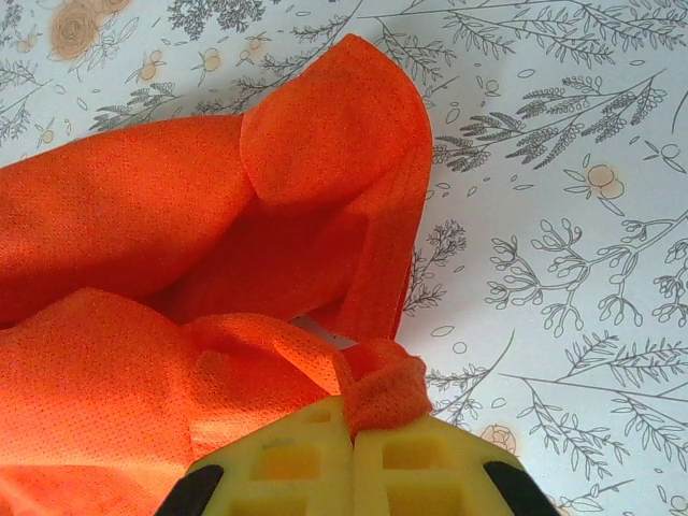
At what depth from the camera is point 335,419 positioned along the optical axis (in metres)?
0.079

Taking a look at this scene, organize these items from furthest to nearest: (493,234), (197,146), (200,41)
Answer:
(200,41) > (493,234) > (197,146)

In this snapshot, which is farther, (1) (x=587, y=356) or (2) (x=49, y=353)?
(1) (x=587, y=356)

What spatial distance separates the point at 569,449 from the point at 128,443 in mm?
178

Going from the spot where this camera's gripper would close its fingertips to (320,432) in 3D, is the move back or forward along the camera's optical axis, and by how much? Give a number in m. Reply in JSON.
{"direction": "back", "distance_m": 0.020}

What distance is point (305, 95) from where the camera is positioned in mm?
179

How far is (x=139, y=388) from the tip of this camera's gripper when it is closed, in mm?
71

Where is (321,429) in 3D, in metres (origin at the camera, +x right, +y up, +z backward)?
(-0.004, -0.031, -0.075)

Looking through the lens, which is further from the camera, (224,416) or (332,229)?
(332,229)

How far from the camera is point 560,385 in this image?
0.619 feet

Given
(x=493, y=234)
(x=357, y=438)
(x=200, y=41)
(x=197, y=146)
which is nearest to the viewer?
(x=357, y=438)

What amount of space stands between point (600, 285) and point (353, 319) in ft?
0.369

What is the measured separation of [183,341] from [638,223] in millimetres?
195

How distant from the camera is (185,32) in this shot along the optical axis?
10.37 inches

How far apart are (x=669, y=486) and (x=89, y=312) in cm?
23.7

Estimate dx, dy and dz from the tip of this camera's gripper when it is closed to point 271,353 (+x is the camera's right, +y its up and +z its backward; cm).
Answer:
(-2.4, 0.7, -3.5)

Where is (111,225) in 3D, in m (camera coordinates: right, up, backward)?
(-0.098, 0.014, -0.174)

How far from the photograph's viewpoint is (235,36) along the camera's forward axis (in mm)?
253

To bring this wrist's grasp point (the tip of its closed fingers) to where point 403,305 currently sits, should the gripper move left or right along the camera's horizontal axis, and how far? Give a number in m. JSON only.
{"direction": "right", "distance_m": 0.027}

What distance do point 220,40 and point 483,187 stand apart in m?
0.182

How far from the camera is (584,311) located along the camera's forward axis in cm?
18.9

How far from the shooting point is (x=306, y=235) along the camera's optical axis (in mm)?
207

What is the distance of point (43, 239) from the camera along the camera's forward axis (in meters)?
0.166

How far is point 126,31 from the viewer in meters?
0.277

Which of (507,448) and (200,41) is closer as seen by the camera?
(507,448)

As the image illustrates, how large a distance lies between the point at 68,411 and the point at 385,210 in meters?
0.138

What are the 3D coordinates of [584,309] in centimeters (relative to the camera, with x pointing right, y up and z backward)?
(10.7, -2.3, -18.9)
